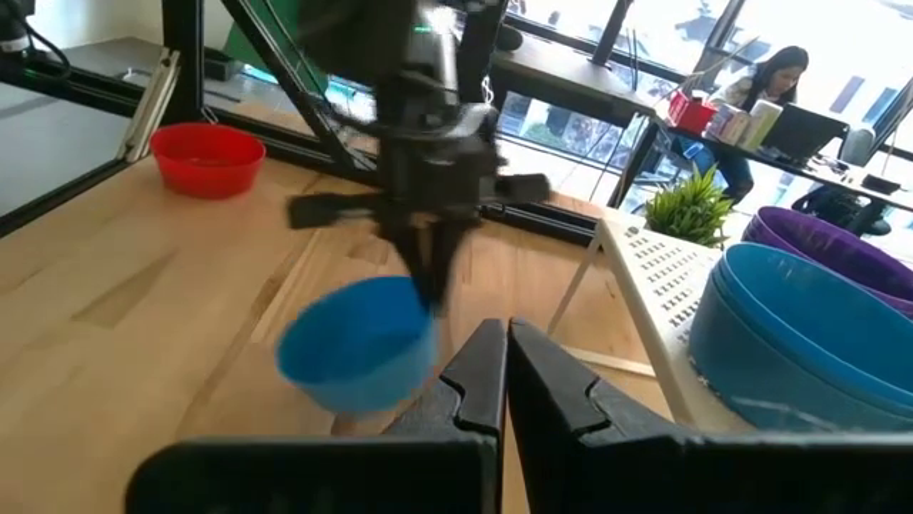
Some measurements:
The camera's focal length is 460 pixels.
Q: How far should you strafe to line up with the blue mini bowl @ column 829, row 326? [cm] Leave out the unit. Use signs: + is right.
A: +21.1
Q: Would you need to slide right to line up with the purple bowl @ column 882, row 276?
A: Yes
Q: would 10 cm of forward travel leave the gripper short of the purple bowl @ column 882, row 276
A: Yes
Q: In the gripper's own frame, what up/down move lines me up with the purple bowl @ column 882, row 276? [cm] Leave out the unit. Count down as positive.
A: +7.3
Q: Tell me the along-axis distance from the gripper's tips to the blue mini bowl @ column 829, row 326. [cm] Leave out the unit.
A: 15.2
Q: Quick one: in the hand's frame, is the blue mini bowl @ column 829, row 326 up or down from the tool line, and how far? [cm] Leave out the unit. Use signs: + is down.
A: +8.0
